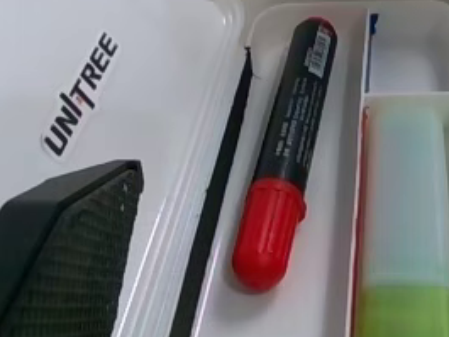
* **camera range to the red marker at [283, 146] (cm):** 22.8
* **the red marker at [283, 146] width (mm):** 17
